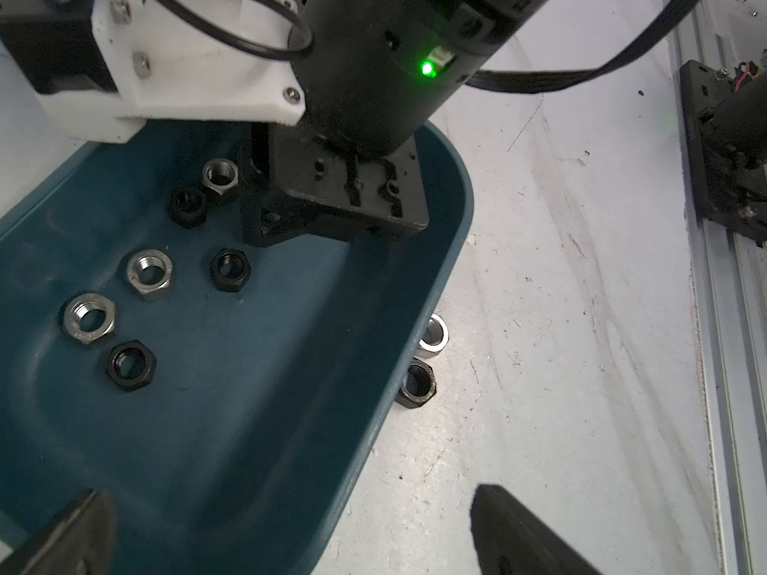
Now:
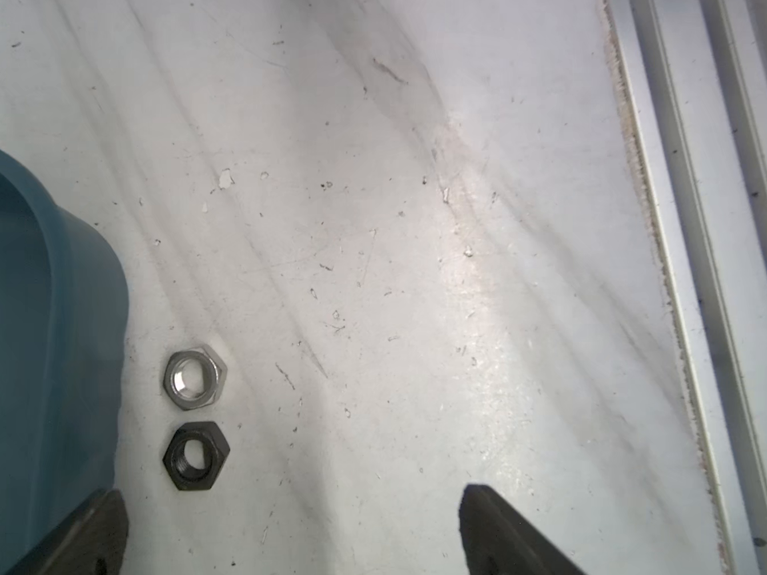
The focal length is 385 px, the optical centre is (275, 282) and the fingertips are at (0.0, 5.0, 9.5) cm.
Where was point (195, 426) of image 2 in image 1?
[420, 363]
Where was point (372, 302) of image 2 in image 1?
[539, 360]
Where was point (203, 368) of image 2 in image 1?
[430, 332]
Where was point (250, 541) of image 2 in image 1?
[417, 468]
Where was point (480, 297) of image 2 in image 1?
[604, 397]
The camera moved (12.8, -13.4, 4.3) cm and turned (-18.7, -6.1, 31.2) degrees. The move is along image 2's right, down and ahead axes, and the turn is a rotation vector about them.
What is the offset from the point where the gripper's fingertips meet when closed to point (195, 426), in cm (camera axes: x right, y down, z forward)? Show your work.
In image 1: (420, 363)
Lens distortion: small
With the camera's turn undone = (420, 363) rotated by (18.7, 6.1, -31.2) degrees = (459, 138)
Parallax in y = 138 - 426 = -288 px
Pixels from centre = 138 - 282 = -144 px
Depth = (focal length · move down - pixels from centre · move ahead) / parallax = (385 · (-13.4) - (-144) · 4.3) / (-288) = (-5159 - (-619.2)) / (-288) = -4539.8 / (-288) = 15.8 cm
Right of the camera ≈ -3.3 cm
Down from the camera ≈ 5.6 cm
From the fingertips = (right, down, depth) - fingertips = (-3.3, 5.6, 15.8) - (0.0, 5.0, 9.5) = (-3.3, 0.6, 6.3) cm
Would the fingertips close on that exact spot? no
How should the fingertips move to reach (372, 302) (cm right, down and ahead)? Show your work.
In image 1: (539, 360)
Lens distortion: small
With the camera's turn undone = (539, 360) rotated by (18.7, 6.1, -31.2) degrees = (586, 59)
Parallax in y = 59 - 302 = -243 px
Pixels from centre = 59 - 282 = -223 px
Depth = (focal length · move down - pixels from centre · move ahead) / parallax = (385 · (-13.4) - (-223) · 4.3) / (-243) = (-5159 - (-958.9)) / (-243) = -4200.1 / (-243) = 17.3 cm
Right of the camera = (x - centre x) · depth / focal length = (372 - 275) · 17.3 / 385 = 4.4 cm
Down from the camera = (y - centre y) · depth / focal length = (302 - 282) · 17.3 / 385 = 0.9 cm
From the fingertips = (right, down, depth) - fingertips = (4.4, 0.9, 17.3) - (0.0, 5.0, 9.5) = (4.4, -4.1, 7.8) cm
Would the fingertips close on that exact spot? no
